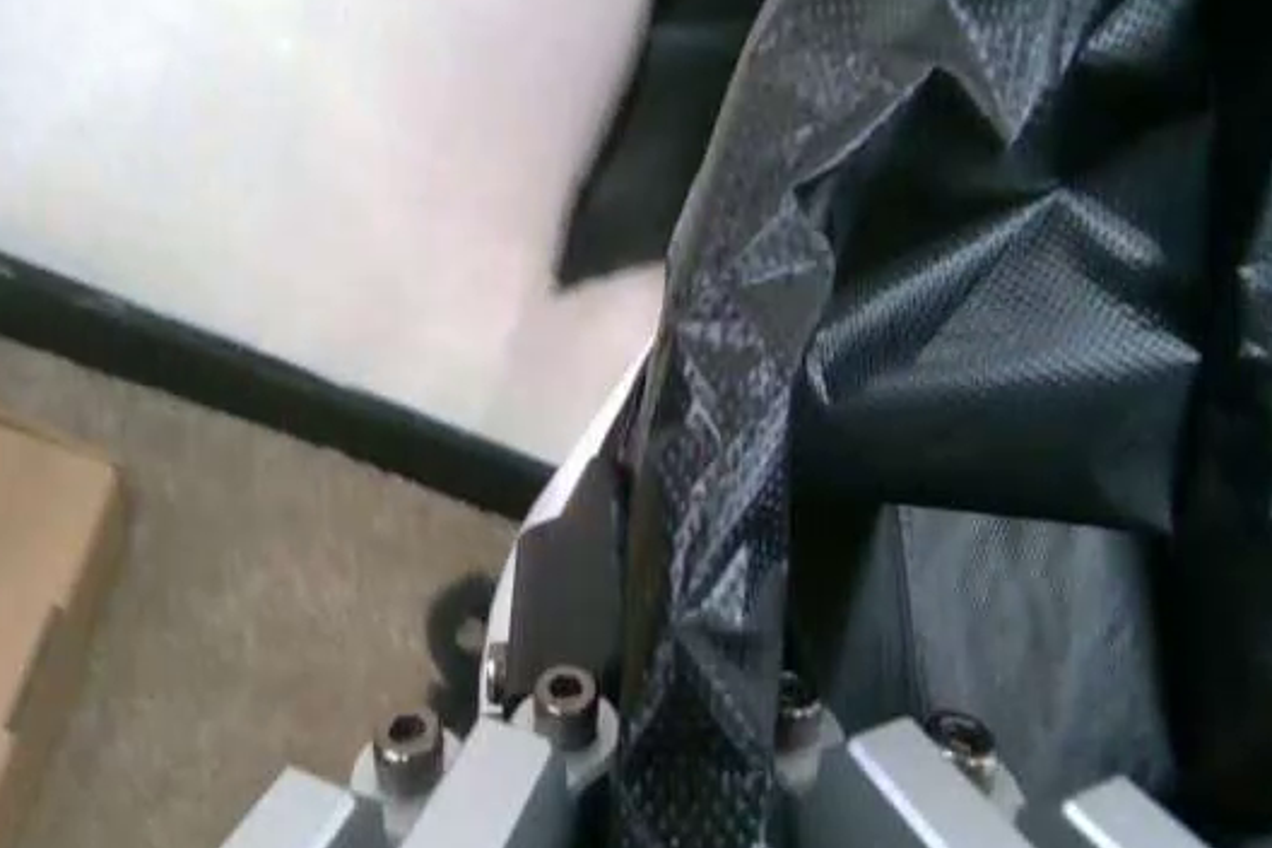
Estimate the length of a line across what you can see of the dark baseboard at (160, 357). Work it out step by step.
Actual span ≈ 4.0 cm
Edges: (150, 385), (173, 324)
Span in the image = √((173 - 150)² + (385 - 324)²) = 65 px
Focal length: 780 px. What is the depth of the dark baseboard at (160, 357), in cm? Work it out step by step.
Distance = focal length × actual span / span in the image = 780 × 4.0 / 65 = 48.0 cm
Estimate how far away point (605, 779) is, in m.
0.09
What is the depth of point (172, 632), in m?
0.45
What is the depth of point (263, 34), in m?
0.36
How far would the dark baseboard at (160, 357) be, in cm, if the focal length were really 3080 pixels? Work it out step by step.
Distance = focal length × actual span / span in the image = 3080 × 4.0 / 65 = 189.5 cm
